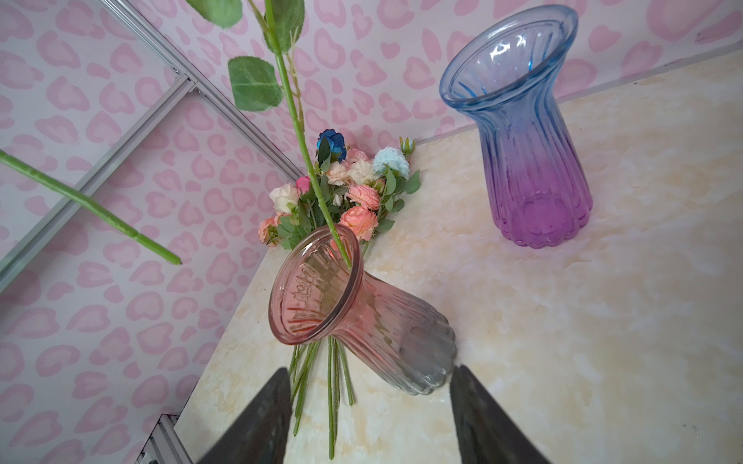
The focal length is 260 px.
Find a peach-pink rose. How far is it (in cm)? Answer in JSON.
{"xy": [360, 219], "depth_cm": 47.0}
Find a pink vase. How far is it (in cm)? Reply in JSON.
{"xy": [313, 300], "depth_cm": 24.8}
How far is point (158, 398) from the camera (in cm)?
64.7
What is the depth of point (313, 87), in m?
0.624
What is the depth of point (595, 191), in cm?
32.3
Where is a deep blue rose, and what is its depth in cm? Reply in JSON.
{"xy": [334, 136], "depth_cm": 57.1}
